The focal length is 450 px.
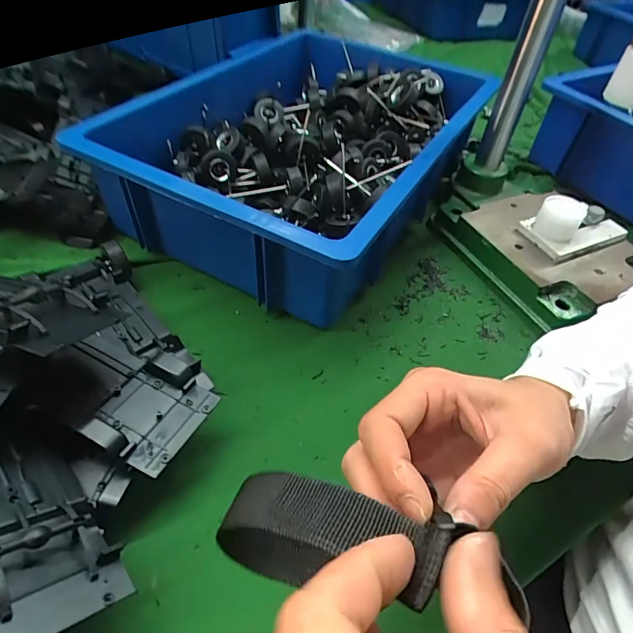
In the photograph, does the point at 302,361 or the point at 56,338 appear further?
the point at 302,361

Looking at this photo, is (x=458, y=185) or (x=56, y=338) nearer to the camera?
(x=56, y=338)

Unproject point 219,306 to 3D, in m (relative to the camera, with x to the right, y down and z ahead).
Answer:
(-0.097, -0.010, 0.449)

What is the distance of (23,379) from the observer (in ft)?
0.96

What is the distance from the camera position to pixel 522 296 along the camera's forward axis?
0.46 meters

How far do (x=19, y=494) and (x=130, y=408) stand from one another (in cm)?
7.8

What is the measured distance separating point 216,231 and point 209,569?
0.26 meters

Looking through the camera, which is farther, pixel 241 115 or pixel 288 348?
pixel 241 115

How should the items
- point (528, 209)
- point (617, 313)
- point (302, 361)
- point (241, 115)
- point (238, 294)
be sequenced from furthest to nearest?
point (241, 115) > point (528, 209) > point (238, 294) > point (302, 361) > point (617, 313)

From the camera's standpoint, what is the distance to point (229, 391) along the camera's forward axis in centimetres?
37.8

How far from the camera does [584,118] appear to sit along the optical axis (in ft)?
2.03

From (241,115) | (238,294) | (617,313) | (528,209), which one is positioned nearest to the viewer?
(617,313)

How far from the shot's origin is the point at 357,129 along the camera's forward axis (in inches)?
24.54

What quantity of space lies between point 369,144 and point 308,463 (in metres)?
0.40

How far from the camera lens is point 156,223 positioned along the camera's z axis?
1.509 ft

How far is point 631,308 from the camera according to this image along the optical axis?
1.100 ft

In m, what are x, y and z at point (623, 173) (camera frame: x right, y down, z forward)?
(0.411, -0.192, 0.600)

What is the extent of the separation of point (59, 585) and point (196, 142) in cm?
49.1

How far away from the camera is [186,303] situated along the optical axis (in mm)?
447

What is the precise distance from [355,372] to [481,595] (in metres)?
0.28

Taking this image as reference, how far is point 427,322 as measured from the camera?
0.45m

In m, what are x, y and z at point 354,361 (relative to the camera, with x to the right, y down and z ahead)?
(0.034, 0.041, 0.406)

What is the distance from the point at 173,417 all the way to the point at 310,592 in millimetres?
227
